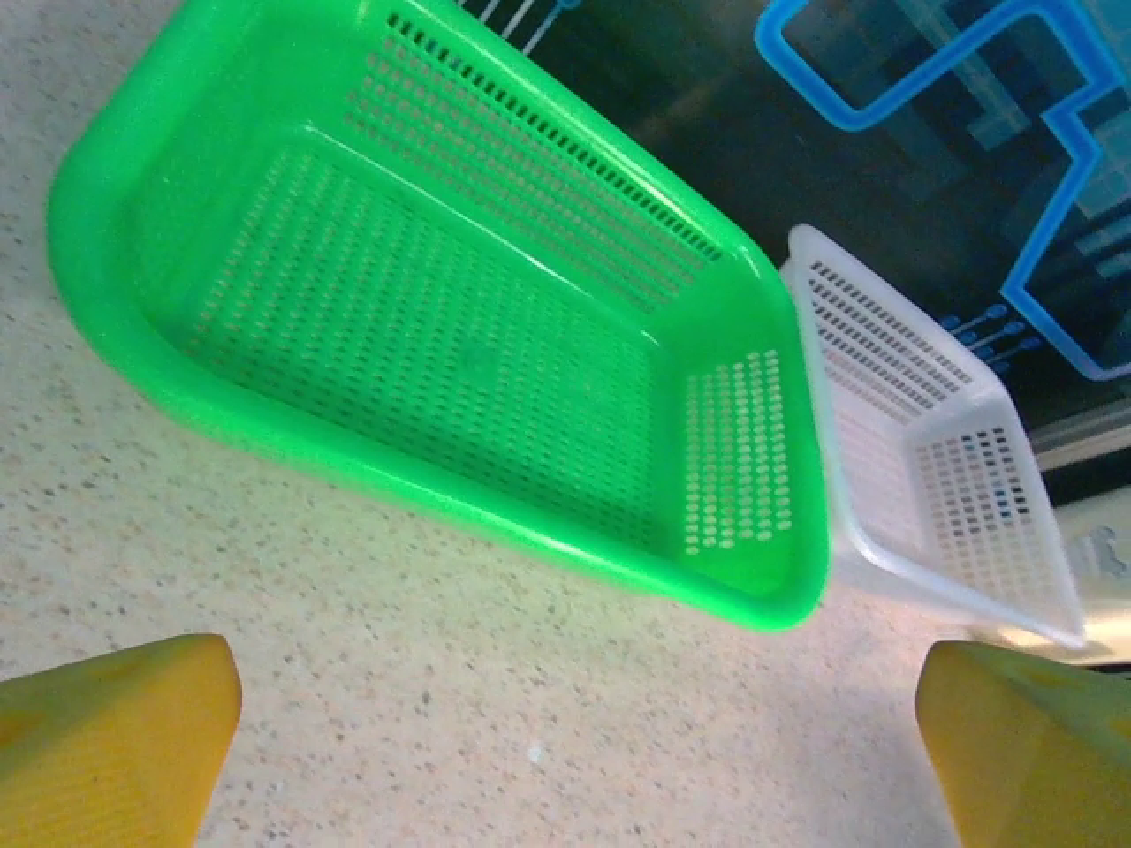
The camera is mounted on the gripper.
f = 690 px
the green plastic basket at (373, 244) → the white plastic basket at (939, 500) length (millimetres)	573
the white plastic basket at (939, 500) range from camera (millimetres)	661
